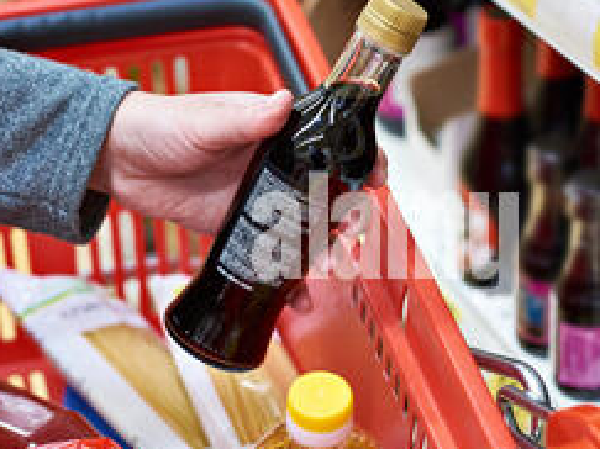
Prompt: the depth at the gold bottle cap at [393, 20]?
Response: 121.6 cm

